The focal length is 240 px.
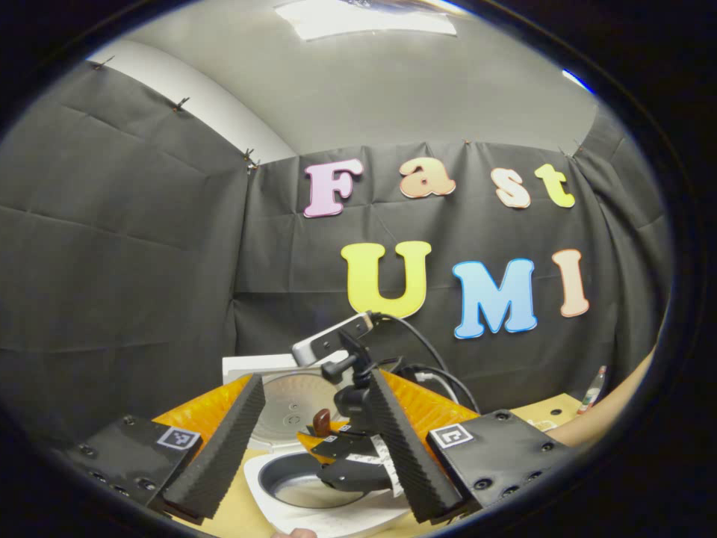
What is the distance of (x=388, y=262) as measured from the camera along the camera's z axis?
959mm

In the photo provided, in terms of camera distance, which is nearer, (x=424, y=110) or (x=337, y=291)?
(x=337, y=291)

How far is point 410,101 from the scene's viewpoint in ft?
5.49

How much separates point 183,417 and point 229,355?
1023mm

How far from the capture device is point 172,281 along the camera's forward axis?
673mm

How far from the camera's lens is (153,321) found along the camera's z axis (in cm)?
56.8

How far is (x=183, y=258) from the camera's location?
73.2 cm

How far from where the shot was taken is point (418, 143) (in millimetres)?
1069

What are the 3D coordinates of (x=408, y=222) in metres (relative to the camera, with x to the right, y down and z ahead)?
(0.216, -0.222, 0.985)

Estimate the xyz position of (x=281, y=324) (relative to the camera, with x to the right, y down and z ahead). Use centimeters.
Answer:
(-31.9, 26.8, 94.0)

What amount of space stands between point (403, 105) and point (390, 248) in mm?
1847

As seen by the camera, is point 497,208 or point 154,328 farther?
point 497,208

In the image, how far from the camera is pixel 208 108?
3.584 ft

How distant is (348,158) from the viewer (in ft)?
3.69

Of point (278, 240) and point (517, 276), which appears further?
point (278, 240)

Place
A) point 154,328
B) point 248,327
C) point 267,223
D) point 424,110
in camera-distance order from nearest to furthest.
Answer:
1. point 154,328
2. point 248,327
3. point 267,223
4. point 424,110

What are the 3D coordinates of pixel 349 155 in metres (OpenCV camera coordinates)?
(-0.020, -0.672, 1.126)

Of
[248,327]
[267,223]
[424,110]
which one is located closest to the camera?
[248,327]

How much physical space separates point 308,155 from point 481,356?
1388mm

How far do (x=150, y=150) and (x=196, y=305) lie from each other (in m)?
0.75

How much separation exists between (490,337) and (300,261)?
2.859 feet

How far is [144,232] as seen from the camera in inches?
22.09

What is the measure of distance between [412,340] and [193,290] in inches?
34.83
